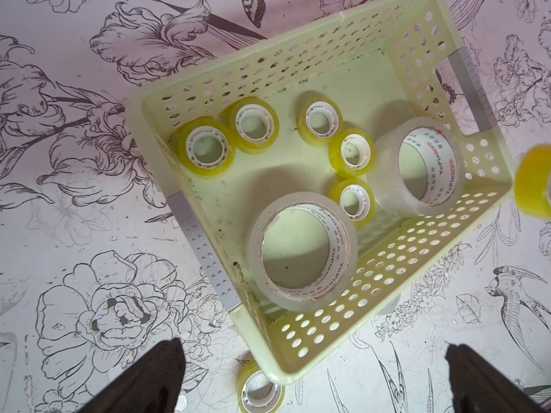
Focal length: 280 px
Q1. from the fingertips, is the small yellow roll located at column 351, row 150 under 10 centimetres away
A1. no

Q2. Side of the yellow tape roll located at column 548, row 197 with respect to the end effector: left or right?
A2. Looks like right.

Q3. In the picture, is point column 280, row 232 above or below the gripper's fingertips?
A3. In the picture, point column 280, row 232 is above the gripper's fingertips.

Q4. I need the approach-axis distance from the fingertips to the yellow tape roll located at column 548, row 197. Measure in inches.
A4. It's 3.8 inches.

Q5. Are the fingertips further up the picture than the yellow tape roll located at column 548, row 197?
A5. No.

